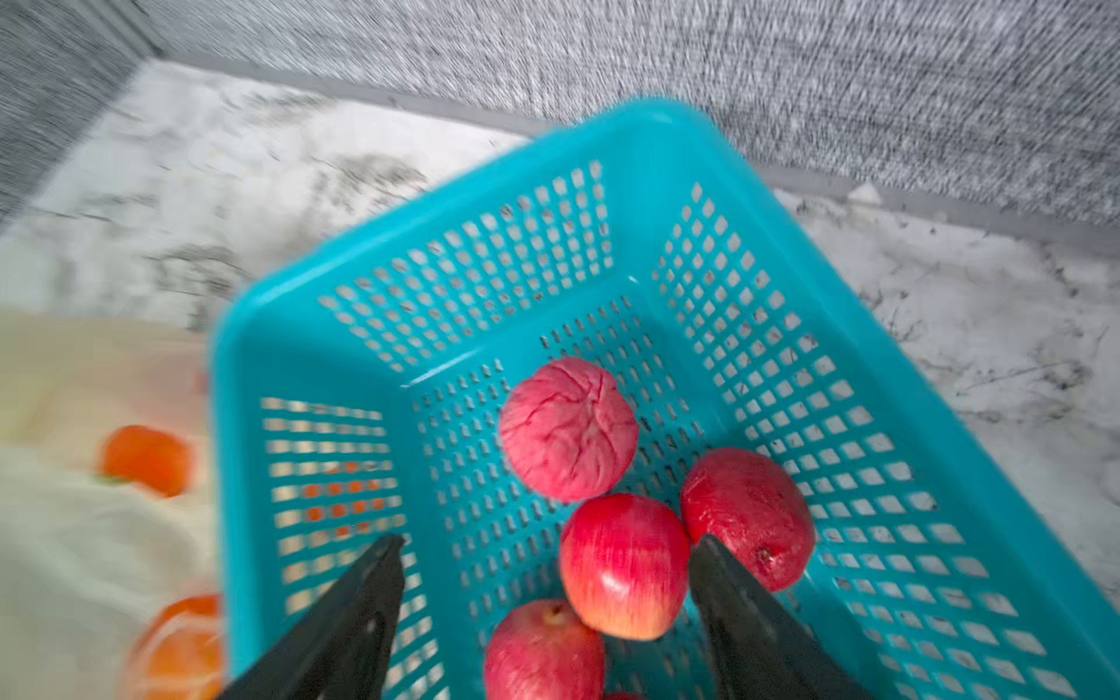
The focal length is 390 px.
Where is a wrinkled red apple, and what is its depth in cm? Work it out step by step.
Location: (546, 654)
Edges: (487, 649), (604, 649)
Size in pixels = 604 - 487 = 117 px
Physical size ~ 5.5 cm
Distance = focal length * physical size / size in pixels = 390 * 5.5 / 117 = 18.3 cm
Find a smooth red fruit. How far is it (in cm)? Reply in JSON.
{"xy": [624, 538], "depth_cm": 18.0}
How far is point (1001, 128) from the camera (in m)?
0.217
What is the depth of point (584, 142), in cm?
19.0
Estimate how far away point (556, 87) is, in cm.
31.0
